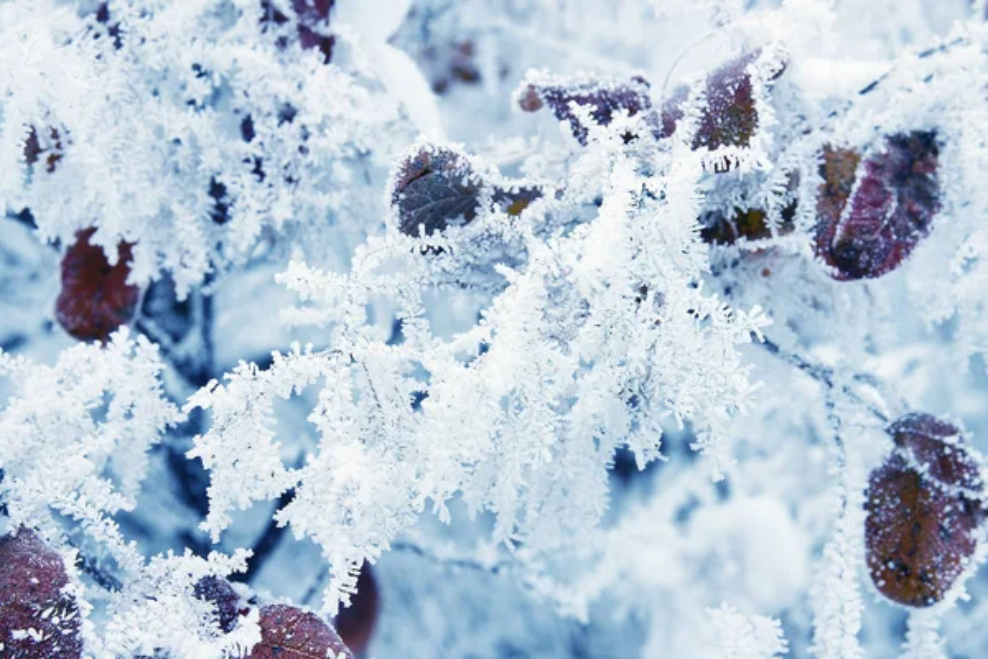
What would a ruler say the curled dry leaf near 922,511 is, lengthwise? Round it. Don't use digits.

four centimetres

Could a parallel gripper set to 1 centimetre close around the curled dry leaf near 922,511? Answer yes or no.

no

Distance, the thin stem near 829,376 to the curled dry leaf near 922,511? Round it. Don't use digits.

three centimetres

